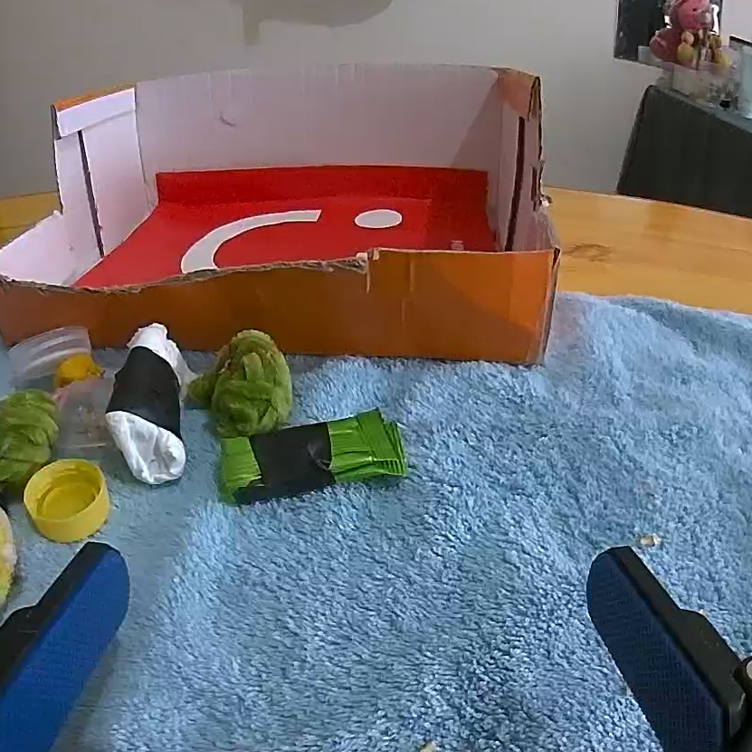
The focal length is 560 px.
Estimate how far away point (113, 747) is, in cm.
11.2
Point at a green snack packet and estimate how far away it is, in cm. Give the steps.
Position in the image: (291, 461)
Endpoints: (219, 472), (401, 441)
Size in the image = √((401 - 219)² + (472 - 441)²) = 185 px
Actual size ≈ 6.2 cm
Distance = focal length × actual size / size in the image = 560 × 6.2 / 185 = 18.8 cm
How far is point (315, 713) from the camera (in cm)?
12.4
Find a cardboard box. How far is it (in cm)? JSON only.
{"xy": [457, 305], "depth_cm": 21.6}
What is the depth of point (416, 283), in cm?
20.9
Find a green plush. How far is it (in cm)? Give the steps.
Position in the image: (246, 387)
Endpoints: (213, 414), (284, 359)
Size in the image = √((284 - 213)² + (414 - 359)²) = 90 px
Actual size ≈ 3.3 cm
Distance = focal length × actual size / size in the image = 560 × 3.3 / 90 = 20.5 cm
